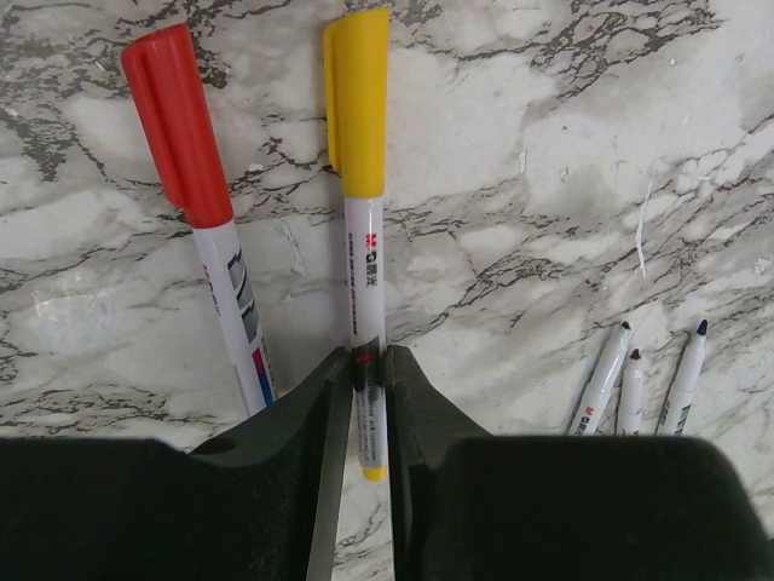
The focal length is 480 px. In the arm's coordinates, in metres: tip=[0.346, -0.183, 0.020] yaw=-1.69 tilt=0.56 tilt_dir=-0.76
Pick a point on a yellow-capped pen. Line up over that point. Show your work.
Yellow-capped pen: pixel (360, 231)
Spot straight below the gripper: (368, 355)
Offset right in the image ≈ -0.004 m
Offset up in the image ≈ 0.043 m
Image right, in the arm's axes = (cos(yaw), sin(yaw)) = (cos(-1.69), sin(-1.69)) = (-0.119, -0.993)
Image up, in the arm's axes = (-sin(yaw), cos(yaw)) = (0.993, -0.119)
Move = offset right * image right + offset up * image up = -0.004 * (-0.119, -0.993) + 0.043 * (0.993, -0.119) = (0.043, -0.001) m
New position = tip + move = (0.346, -0.183) + (0.043, -0.001) = (0.389, -0.184) m
Length of the move = sqrt(0.043^2 + (-0.001)^2) = 0.043 m
Already lined up (within 0.02 m)? 0.043 >= 0.02, so no
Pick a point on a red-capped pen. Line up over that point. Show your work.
Red-capped pen: pixel (201, 205)
Spot straight below the gripper: (368, 355)
Offset right in the image ≈ -0.042 m
Offset up in the image ≈ 0.052 m
Image right, in the arm's axes = (cos(yaw), sin(yaw)) = (cos(-1.69), sin(-1.69)) = (-0.119, -0.993)
Image up, in the arm's axes = (-sin(yaw), cos(yaw)) = (0.993, -0.119)
Move = offset right * image right + offset up * image up = -0.042 * (-0.119, -0.993) + 0.052 * (0.993, -0.119) = (0.057, 0.036) m
New position = tip + move = (0.346, -0.183) + (0.057, 0.036) = (0.403, -0.147) m
Length of the move = sqrt(0.057^2 + 0.036^2) = 0.067 m
Already lined up (within 0.02 m)? 0.067 >= 0.02, so no
